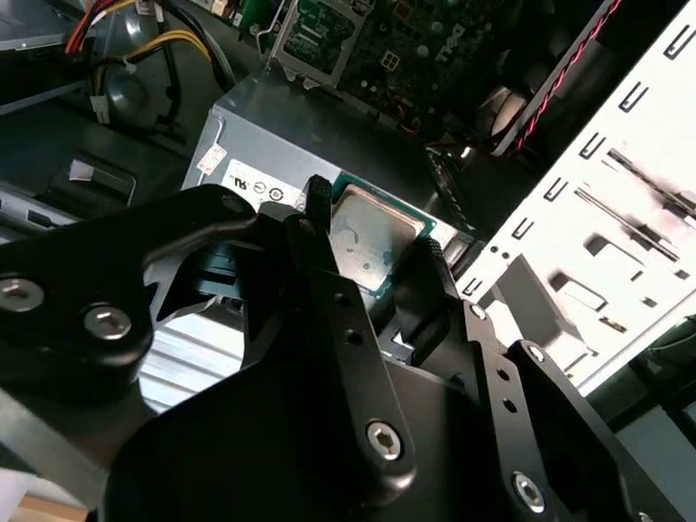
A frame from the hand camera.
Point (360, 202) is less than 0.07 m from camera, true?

No.

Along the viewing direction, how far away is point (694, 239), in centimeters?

40.2 cm from the camera.

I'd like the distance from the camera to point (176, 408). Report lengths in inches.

About 2.4 in from the camera.

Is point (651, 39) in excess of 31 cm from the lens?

No.

